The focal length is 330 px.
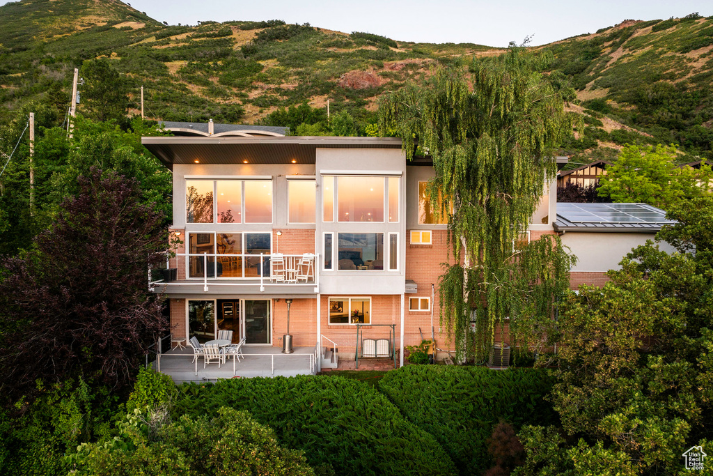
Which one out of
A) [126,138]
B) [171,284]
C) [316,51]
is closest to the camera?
[171,284]

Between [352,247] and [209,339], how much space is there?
6.54 meters

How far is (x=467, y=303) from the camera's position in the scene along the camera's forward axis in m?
10.2

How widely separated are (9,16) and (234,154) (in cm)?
10577

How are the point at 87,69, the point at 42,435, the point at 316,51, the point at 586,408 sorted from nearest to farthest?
the point at 586,408
the point at 42,435
the point at 87,69
the point at 316,51

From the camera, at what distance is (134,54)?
57.9 metres

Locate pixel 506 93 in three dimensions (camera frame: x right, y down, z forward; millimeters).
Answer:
(4175, -4010, 9227)

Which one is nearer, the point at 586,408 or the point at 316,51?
the point at 586,408

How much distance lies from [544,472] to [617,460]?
1.29 metres

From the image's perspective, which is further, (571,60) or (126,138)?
(571,60)

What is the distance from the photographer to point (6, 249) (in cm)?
1106

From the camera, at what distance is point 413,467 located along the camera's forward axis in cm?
702

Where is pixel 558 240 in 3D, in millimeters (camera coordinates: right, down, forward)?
(5947, 82, 9750)

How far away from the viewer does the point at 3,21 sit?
69.8 m

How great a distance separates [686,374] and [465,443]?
4.46 meters

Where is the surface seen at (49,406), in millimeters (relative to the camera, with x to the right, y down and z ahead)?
(-7047, 3863, 7602)

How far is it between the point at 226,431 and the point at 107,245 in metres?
5.45

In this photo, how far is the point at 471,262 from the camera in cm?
1050

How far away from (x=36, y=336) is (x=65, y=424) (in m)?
2.17

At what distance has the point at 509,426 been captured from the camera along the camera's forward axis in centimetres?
751

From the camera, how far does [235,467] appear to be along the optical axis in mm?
4789

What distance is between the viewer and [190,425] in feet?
18.2

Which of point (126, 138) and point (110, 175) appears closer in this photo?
point (110, 175)
